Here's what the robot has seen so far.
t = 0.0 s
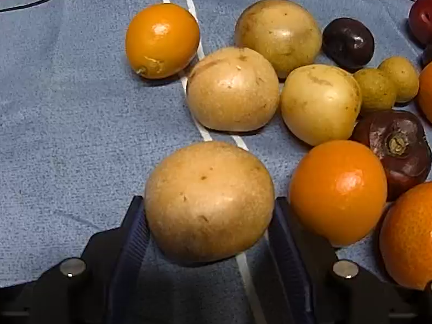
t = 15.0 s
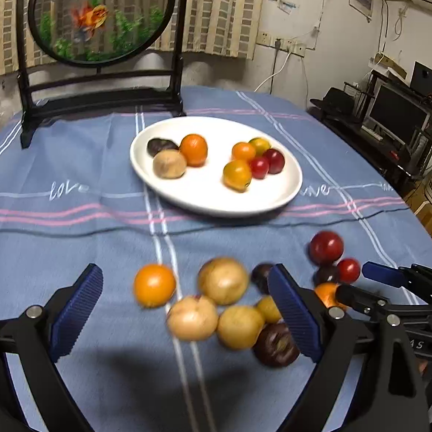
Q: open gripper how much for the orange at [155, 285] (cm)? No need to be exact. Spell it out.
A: Four centimetres.
